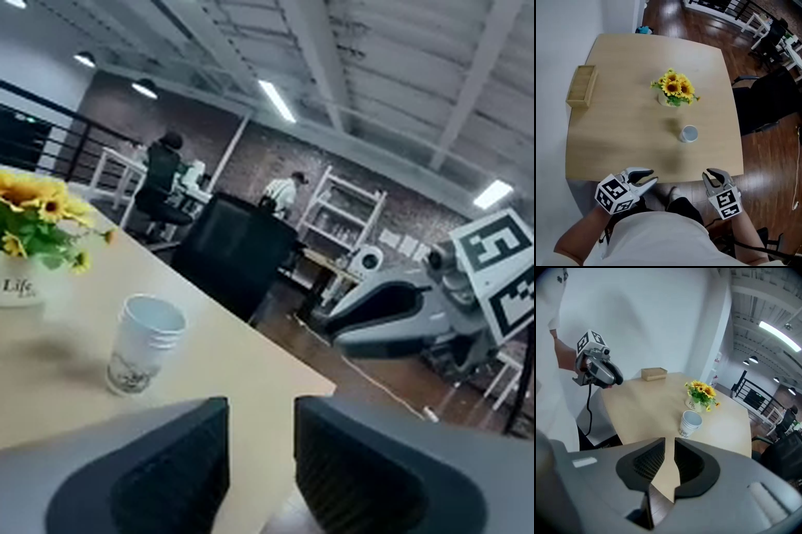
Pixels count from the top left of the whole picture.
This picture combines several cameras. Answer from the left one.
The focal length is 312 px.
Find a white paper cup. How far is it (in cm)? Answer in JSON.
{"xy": [143, 343], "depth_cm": 30.4}
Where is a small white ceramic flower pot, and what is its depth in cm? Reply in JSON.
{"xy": [7, 287], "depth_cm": 33.1}
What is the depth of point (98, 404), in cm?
29.4
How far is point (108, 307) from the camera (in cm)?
48.7
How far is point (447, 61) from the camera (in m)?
2.273
